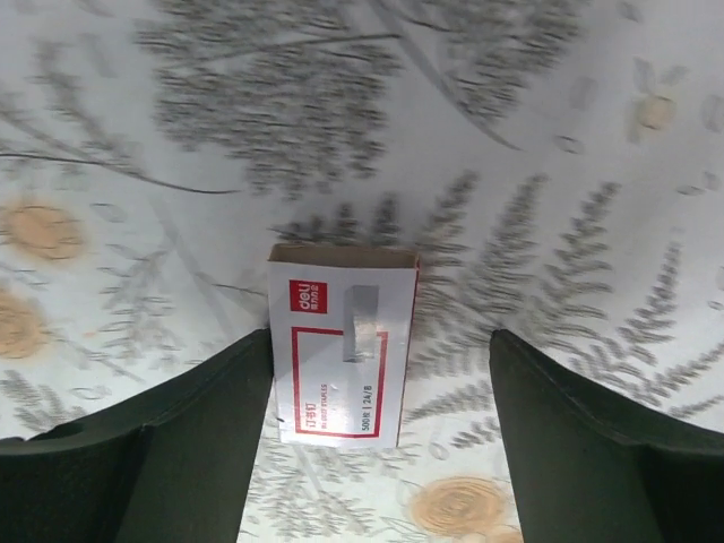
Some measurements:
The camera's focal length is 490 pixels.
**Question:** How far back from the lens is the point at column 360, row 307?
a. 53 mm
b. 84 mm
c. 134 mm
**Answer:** c

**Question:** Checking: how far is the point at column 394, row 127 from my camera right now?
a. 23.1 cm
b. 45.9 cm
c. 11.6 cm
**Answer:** c

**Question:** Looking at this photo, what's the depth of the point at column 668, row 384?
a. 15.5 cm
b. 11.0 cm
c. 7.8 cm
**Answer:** a

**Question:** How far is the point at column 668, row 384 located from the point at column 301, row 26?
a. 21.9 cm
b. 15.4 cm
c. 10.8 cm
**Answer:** b

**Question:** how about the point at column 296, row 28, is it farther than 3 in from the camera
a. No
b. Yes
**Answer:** b

